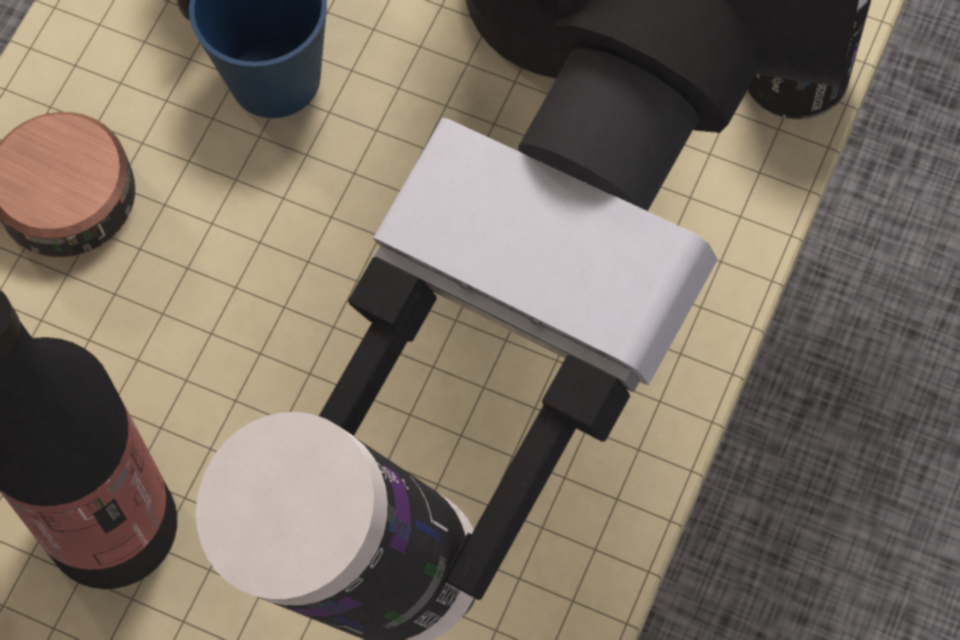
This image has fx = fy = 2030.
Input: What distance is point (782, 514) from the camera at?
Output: 185 cm
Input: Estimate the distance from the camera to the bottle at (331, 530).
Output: 71 cm
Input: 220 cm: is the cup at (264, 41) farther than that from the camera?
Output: no
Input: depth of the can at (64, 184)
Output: 121 cm
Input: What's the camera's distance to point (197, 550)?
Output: 115 cm
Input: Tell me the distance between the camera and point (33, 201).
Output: 121 cm
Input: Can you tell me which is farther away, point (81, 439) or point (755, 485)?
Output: point (755, 485)
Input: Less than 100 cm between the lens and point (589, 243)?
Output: yes
